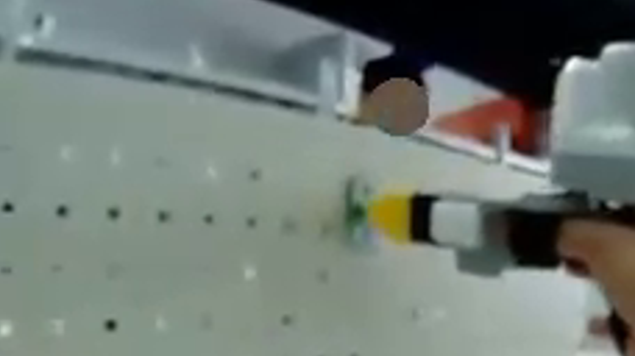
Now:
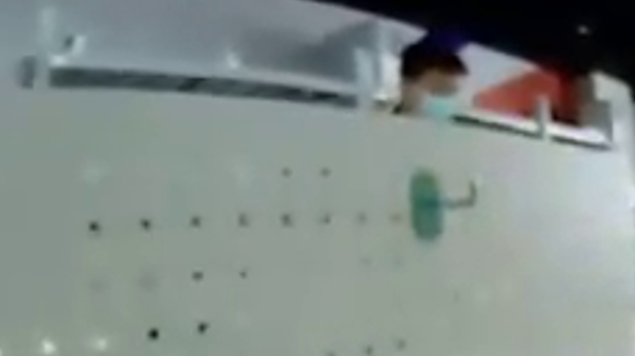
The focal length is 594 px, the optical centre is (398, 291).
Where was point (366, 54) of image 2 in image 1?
[330, 64]
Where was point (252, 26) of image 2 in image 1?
[220, 27]
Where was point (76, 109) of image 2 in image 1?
[40, 88]
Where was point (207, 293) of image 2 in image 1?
[164, 288]
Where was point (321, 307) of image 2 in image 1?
[276, 313]
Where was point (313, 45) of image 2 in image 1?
[279, 53]
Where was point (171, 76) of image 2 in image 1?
[135, 68]
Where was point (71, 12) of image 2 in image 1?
out of view
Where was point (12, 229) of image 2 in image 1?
out of view
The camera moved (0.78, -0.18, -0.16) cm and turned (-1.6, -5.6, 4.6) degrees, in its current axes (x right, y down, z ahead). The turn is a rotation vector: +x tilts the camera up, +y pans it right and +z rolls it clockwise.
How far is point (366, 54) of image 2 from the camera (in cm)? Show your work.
Match in image 1: (330, 64)
Lens distortion: too large to triangulate
Estimated depth ≈ 274.8 cm
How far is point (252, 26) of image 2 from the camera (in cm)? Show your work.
Match in image 1: (220, 27)
Lens distortion: too large to triangulate
Estimated depth ≈ 285.9 cm
